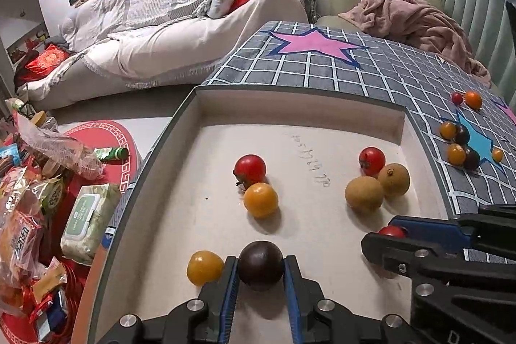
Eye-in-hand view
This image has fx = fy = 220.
Suppose someone pokes the wipes pack so it slides left in the picture; does it go away from the centre or toward the centre of the frame?
Answer: away from the centre
The arm sets a ruler down so it separates the dark purple tomato at (260, 266) from the wipes pack. Which side of the ruler is the dark purple tomato at (260, 266) on in the image, right or left?
Answer: right
Suppose a depth sensor's output is colored so far things are bright and near things are dark. Which of the wipes pack or the yellow tomato at (205, 267) shows up brighter?
Answer: the wipes pack
